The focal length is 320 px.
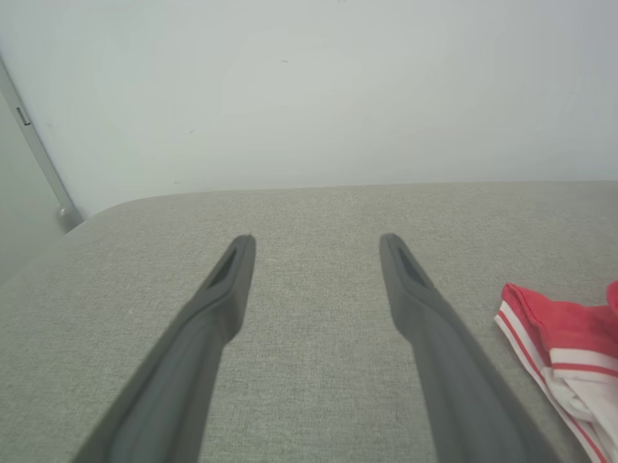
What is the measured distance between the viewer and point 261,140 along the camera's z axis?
656 millimetres

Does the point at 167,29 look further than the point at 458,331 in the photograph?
Yes

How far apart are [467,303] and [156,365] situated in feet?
0.80

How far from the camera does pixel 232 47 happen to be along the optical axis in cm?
56.4

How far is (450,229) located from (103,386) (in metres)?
0.33

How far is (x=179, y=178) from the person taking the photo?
73.8 centimetres

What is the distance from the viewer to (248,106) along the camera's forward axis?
621 mm

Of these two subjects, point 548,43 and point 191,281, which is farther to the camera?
point 548,43

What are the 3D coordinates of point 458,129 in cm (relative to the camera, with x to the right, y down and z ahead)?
(29.5, -20.1, 59.3)

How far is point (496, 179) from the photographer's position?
2.090ft

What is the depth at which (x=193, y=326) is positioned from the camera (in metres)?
0.07

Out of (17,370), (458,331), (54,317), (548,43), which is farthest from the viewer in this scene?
(548,43)

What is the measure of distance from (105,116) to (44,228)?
0.30m

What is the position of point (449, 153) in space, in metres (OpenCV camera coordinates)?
(0.288, -0.161, 0.620)

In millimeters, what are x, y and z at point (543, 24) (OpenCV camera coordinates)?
(398, -352, 481)

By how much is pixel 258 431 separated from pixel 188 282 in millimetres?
158

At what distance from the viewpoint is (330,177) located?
679mm

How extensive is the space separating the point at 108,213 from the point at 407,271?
51.9cm

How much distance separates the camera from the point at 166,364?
0.214ft

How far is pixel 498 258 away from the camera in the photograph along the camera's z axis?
28.5 centimetres

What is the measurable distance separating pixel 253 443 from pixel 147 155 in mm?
685

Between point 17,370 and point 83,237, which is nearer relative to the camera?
point 17,370

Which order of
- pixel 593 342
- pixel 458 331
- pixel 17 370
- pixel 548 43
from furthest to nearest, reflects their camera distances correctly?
pixel 548 43 > pixel 17 370 > pixel 593 342 > pixel 458 331
